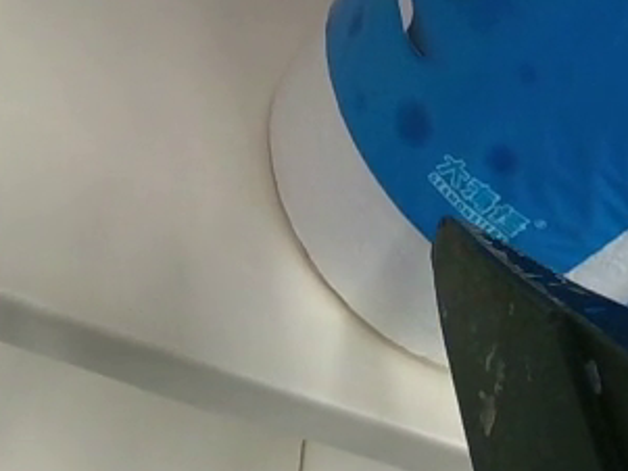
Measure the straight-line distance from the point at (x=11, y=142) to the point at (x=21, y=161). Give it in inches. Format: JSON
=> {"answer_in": 0.2}
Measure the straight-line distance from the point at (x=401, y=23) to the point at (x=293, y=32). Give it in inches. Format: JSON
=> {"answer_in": 3.3}
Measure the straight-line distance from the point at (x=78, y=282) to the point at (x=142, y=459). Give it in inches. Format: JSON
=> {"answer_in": 8.8}
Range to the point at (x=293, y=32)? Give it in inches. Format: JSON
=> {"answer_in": 9.4}
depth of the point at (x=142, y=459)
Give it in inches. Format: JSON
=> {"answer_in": 14.5}
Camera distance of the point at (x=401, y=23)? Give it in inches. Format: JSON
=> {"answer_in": 6.3}
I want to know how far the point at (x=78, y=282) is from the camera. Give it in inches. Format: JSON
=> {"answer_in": 6.6}
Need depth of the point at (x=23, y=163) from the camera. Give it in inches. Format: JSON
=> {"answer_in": 6.8}
